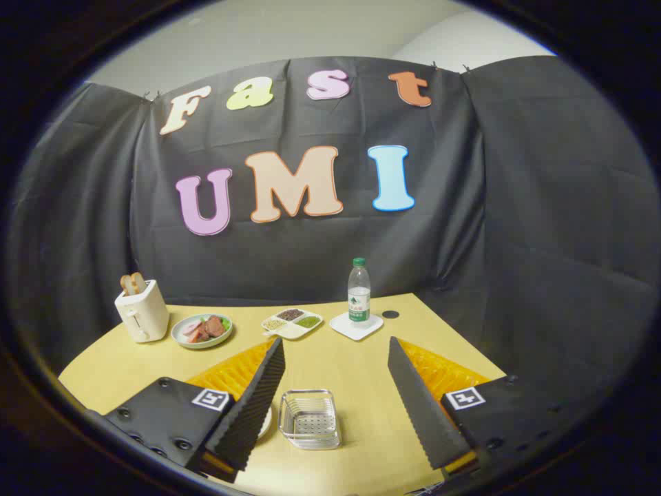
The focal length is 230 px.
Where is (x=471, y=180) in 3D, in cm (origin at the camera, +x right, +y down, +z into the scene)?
(55.8, -32.1, 74.0)

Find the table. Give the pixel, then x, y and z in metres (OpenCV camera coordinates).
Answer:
[351, 365], at (0.043, 0.298, 0.435)

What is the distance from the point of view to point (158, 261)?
2.645 feet

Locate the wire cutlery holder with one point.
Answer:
[310,418]

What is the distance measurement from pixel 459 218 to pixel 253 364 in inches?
34.74

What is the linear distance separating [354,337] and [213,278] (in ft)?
2.059

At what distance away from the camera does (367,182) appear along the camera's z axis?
0.779m

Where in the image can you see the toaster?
(141, 311)

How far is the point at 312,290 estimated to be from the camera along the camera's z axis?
33.44 inches

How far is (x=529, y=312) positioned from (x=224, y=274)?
118.5 centimetres

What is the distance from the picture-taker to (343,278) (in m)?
0.842

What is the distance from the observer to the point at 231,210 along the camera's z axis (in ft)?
2.562

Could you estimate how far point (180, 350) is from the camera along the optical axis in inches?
18.42

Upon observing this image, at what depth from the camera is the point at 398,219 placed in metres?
0.809

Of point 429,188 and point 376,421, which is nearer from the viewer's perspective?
point 376,421

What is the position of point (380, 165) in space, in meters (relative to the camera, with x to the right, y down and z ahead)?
(0.179, -0.348, 0.764)

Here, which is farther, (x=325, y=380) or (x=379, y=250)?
(x=379, y=250)

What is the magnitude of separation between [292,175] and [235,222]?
0.946ft

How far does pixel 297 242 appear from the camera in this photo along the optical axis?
81.2 cm

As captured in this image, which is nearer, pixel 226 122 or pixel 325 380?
pixel 325 380
